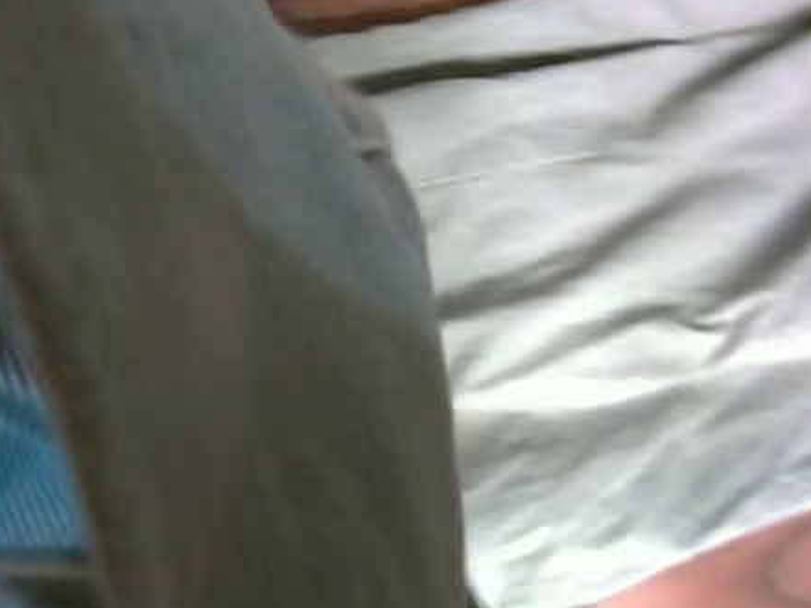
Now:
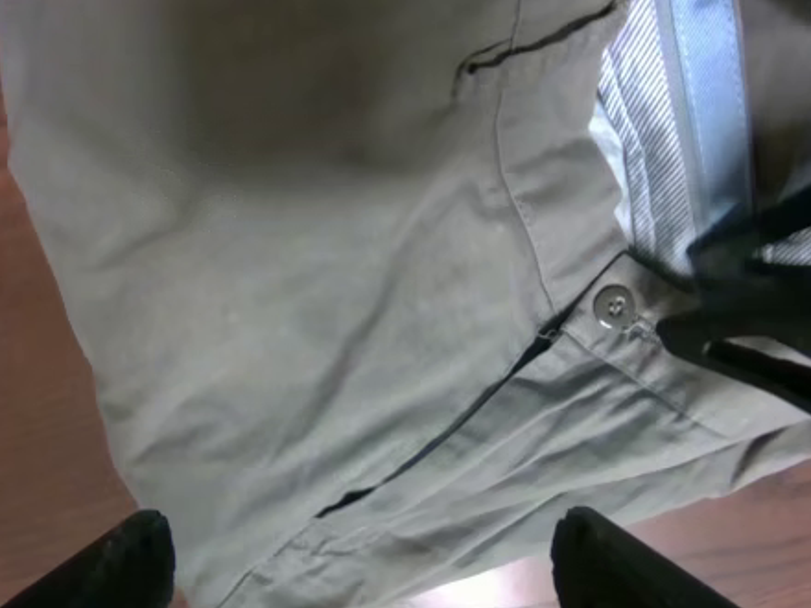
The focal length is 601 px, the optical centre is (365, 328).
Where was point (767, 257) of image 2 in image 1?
out of view
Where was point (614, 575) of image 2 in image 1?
on the gripper
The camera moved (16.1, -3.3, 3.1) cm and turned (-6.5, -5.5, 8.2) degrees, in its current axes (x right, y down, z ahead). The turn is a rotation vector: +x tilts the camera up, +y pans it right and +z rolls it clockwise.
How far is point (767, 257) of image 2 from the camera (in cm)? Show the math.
Same point in image 1: out of view, so can't triangulate
Estimated depth ≈ 19.4 cm
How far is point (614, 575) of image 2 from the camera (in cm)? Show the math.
Same point in image 1: it moves with the camera, so can't triangulate
Estimated depth ≈ 7.4 cm
